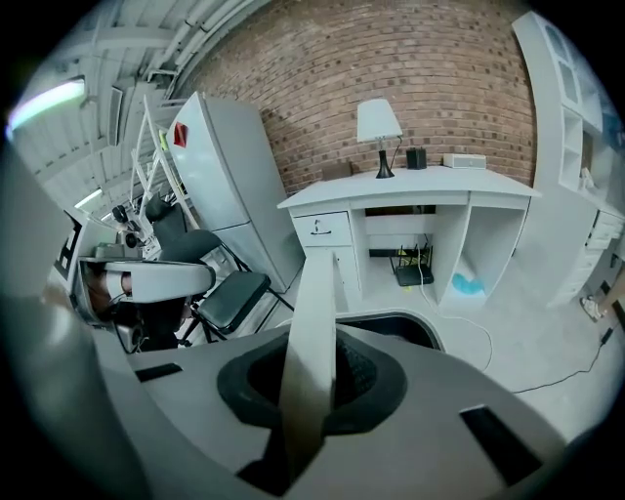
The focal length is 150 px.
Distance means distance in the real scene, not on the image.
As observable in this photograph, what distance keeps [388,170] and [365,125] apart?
9.60 inches

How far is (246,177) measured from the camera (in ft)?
2.75

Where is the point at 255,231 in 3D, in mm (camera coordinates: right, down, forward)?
(-392, -129, 927)

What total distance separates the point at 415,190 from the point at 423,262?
84.8cm

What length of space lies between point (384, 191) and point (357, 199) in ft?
0.38

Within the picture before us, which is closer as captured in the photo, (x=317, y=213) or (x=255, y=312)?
(x=317, y=213)

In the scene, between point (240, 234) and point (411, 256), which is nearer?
point (240, 234)

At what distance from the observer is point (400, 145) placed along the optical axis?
2.589 feet

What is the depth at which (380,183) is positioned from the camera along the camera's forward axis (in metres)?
0.61

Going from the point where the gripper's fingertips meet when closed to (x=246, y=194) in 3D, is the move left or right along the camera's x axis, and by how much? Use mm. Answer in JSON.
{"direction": "left", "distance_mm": 423}

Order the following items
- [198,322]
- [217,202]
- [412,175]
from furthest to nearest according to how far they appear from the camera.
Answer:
[198,322]
[217,202]
[412,175]

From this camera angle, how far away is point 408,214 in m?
0.93

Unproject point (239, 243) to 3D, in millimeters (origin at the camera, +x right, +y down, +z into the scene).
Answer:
(-545, -57, 1000)

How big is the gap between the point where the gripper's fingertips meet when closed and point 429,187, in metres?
0.60

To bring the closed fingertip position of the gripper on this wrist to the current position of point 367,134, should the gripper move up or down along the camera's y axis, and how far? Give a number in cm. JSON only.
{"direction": "up", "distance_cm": 56.4}

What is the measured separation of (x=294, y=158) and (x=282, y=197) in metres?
0.34

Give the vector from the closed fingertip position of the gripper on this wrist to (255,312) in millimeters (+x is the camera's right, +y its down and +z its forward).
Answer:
(-490, 462, 1025)

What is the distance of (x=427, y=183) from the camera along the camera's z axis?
0.48 m

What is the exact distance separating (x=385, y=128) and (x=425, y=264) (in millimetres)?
1006

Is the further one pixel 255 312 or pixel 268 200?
pixel 255 312

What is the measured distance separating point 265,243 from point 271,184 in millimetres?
475

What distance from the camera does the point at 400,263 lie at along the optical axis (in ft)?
3.68

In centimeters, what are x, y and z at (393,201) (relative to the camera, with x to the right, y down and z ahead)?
(30.4, -19.4, 51.9)

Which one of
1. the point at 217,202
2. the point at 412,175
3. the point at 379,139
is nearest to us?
the point at 379,139

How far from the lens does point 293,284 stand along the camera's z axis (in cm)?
130.8

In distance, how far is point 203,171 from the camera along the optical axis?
71.6 cm

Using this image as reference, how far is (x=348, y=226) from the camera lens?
2.247 ft
